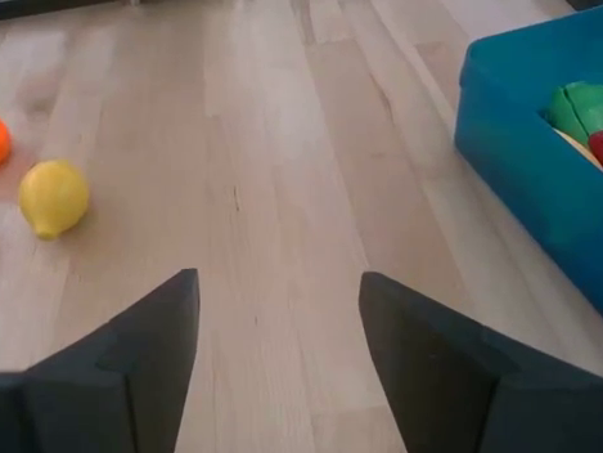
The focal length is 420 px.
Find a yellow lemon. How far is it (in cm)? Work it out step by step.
Location: (53, 184)
Opposite edges: (23, 215), (83, 177)
Span in the image = √((83 − 23)² + (215 − 177)²) = 71 px
Physical span ≈ 4.5 cm
Depth = focal length × physical span / span in the image = 420 × 4.5 / 71 = 26.6 cm
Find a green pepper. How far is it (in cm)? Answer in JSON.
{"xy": [581, 111], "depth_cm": 25.7}
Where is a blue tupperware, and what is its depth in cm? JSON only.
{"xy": [581, 216], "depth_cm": 20.7}
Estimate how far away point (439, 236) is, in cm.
25.3
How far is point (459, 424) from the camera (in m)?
0.069
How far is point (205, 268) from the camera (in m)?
0.261
